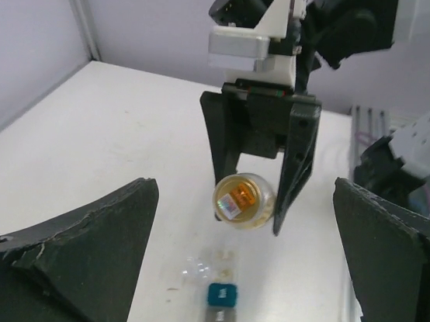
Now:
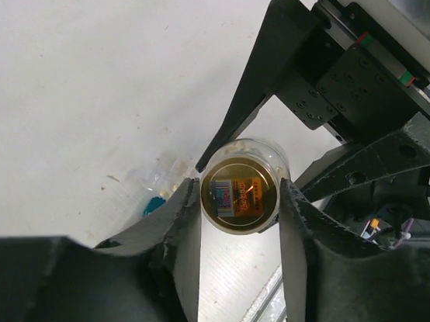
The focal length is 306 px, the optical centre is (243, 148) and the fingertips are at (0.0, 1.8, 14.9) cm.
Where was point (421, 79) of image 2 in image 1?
[288, 90]
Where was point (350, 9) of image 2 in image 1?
[238, 82]
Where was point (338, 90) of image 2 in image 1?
[261, 121]
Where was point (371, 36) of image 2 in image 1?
[253, 86]
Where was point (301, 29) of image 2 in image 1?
[219, 102]
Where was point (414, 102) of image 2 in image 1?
[289, 101]
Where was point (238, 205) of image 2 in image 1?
[239, 204]
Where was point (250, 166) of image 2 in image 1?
[234, 180]
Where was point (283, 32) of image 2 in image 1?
[213, 109]
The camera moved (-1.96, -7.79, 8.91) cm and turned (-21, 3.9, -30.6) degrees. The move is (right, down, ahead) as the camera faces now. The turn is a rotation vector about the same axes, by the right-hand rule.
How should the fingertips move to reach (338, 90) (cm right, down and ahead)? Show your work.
In image 1: (261, 121)
Lens distortion: small
With the camera's turn undone = (261, 121) rotated by (21, -3.9, 30.6) degrees = (285, 14)
Shift in y = 14 - 90 = -76 px
Pixels from centre = 14 - 148 = -134 px
Depth = (focal length * move down - pixels from centre * move ahead) / shift = (306 * (-7.79) - (-134) * 8.91) / (-76) = (-2383.74 - (-1193.94)) / (-76) = -1189.8 / (-76) = 15.7 cm
Right of the camera = (x - centre x) * depth / focal length = (338 - 243) * 15.7 / 306 = 4.9 cm
Down from the camera = (y - centre y) * depth / focal length = (90 - 148) * 15.7 / 306 = -3.0 cm
Offset = (right, down, depth) - fingertips = (4.9, -3.0, 15.7) - (0.0, 1.8, 14.9) = (4.9, -4.8, 0.8) cm
If I closed now, would that point be between the fingertips? no
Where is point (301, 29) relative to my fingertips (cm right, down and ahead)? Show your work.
In image 1: (219, 102)
Lens distortion: small
With the camera's turn undone = (219, 102) rotated by (21, -3.9, 30.6) degrees = (257, -33)
Shift in y = -33 - 29 = -62 px
Pixels from centre = -33 - 148 = -181 px
Depth = (focal length * move down - pixels from centre * move ahead) / shift = (306 * (-7.79) - (-181) * 8.91) / (-62) = (-2383.74 - (-1612.71)) / (-62) = -771.03 / (-62) = 12.4 cm
Right of the camera = (x - centre x) * depth / focal length = (301 - 243) * 12.4 / 306 = 2.4 cm
Down from the camera = (y - centre y) * depth / focal length = (29 - 148) * 12.4 / 306 = -4.8 cm
Offset = (right, down, depth) - fingertips = (2.4, -4.8, 12.4) - (0.0, 1.8, 14.9) = (2.4, -6.6, -2.5) cm
If I closed now, would that point be between the fingertips? no
